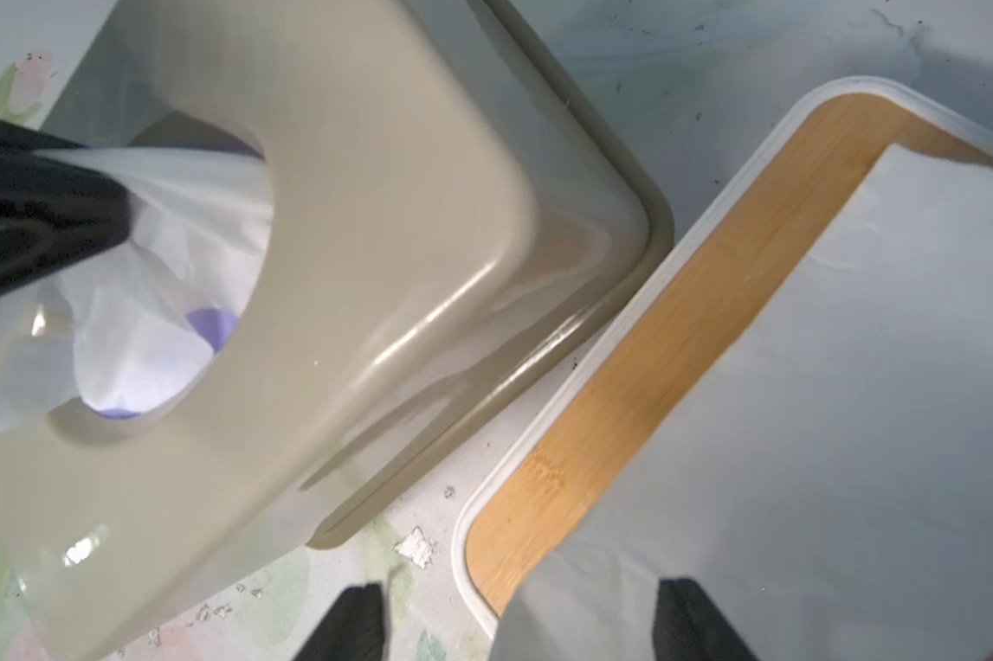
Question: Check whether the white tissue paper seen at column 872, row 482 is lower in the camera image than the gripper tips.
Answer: no

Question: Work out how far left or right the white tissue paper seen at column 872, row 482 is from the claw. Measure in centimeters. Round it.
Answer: right 6 cm

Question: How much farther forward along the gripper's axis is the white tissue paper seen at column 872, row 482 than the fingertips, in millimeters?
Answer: 14 mm

